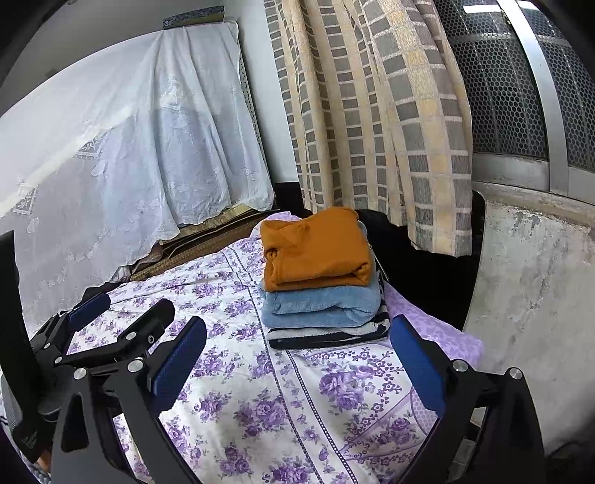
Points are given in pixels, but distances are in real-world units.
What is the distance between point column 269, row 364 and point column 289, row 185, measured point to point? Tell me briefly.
Somewhere around 0.814 meters.
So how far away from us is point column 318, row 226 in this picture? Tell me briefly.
Depth: 0.407 meters.
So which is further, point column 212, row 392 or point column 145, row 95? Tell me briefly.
Point column 145, row 95 is the farther one.
